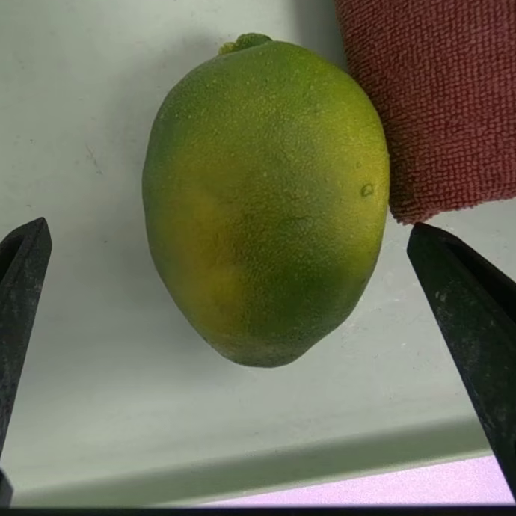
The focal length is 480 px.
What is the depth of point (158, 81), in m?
0.161
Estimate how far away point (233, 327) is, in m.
0.115
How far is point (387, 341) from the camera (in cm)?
17.1
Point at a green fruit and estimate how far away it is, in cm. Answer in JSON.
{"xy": [266, 174], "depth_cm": 10.2}
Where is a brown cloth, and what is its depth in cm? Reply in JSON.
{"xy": [508, 68], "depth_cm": 10.5}
